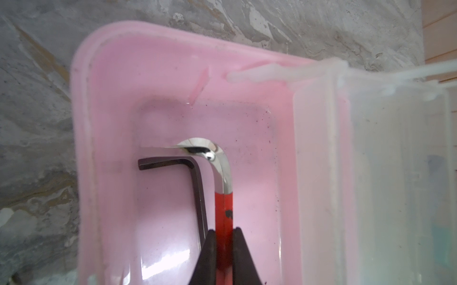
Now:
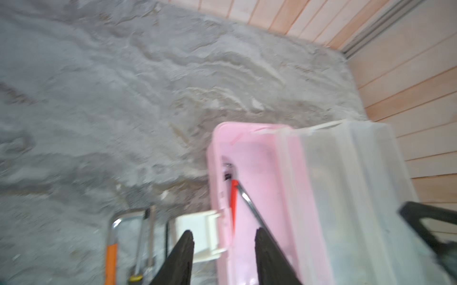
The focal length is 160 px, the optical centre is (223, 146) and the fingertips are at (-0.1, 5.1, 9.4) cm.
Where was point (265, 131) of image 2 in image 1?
[268, 71]
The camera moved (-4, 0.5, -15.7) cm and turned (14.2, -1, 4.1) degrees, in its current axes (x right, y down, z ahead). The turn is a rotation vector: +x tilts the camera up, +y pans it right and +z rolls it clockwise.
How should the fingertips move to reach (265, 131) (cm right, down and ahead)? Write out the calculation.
Match in image 1: (268, 71)
Lens distortion: small
Without the rotation = (268, 71) rotated by (-14.2, 1, -4.1) degrees = (264, 112)
Parallax in y = 112 − 131 = -19 px
Pixels from centre = 112 − 146 = -34 px
Depth = (focal length × move down − pixels from centre × move ahead) / parallax = (160 × 0.5 − (-34) × (-15.7)) / (-19) = (80 − 533.8) / (-19) = -453.8 / (-19) = 23.9 cm
Right of the camera ≈ 6.1 cm
Down from the camera ≈ -2.2 cm
From the fingertips = (right, down, depth) − fingertips = (6.1, -2.2, 23.9) − (-0.1, 5.1, 9.4) = (6.2, -7.3, 14.5) cm
Would the fingertips close on that exact spot? no
